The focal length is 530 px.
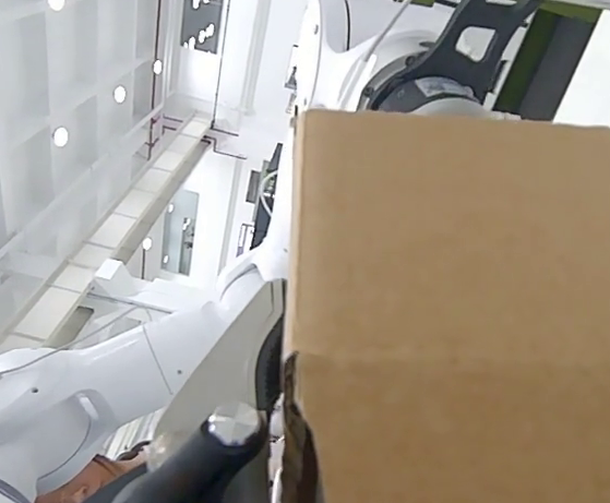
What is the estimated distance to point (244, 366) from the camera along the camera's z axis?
98mm

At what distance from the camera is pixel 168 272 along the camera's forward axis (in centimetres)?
635.4

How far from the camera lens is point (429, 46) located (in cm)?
26.3

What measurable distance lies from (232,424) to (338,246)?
0.111 ft

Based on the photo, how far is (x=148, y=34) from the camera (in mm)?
6506

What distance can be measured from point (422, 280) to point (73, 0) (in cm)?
622.1

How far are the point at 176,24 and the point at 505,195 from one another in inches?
282.49

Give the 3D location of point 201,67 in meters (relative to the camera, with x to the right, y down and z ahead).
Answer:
(-1.324, -2.388, 6.606)

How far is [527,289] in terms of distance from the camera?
7.9 centimetres

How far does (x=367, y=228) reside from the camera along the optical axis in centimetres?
9.2

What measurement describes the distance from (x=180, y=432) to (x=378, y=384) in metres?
0.039

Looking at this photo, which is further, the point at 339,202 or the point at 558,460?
the point at 339,202

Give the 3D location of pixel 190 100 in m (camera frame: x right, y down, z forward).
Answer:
(-1.500, -2.011, 6.783)

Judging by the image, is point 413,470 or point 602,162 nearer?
point 413,470

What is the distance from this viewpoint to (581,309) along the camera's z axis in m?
0.076

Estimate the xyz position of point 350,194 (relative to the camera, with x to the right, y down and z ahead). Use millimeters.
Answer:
(9, -12, 101)

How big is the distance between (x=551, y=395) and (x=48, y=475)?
0.566 meters

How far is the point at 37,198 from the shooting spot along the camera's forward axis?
223.89 inches

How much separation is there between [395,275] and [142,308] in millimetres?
6062

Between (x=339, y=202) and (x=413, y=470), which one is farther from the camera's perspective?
(x=339, y=202)

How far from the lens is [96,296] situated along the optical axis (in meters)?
5.791
